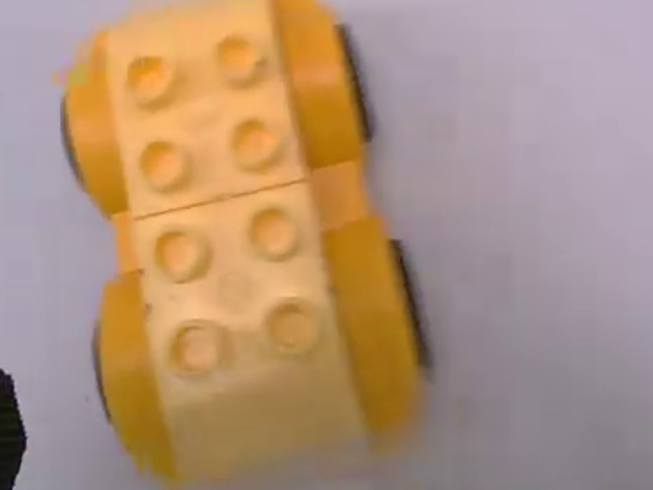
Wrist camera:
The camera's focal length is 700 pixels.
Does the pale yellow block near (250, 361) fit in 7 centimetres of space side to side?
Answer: Yes.
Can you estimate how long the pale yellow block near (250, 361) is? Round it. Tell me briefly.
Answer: Best guess, 5 centimetres.
